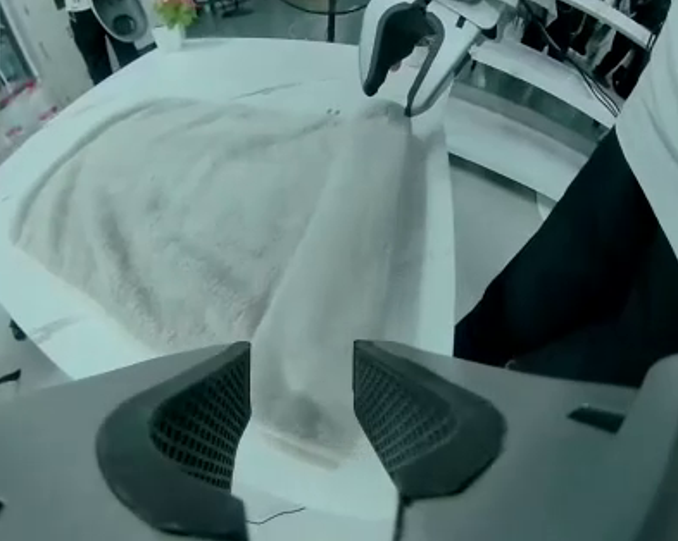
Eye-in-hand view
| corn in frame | False. |
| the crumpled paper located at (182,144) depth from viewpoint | Not in frame. |
| the cloth located at (304,378) z distance from camera | 16.1 cm. |
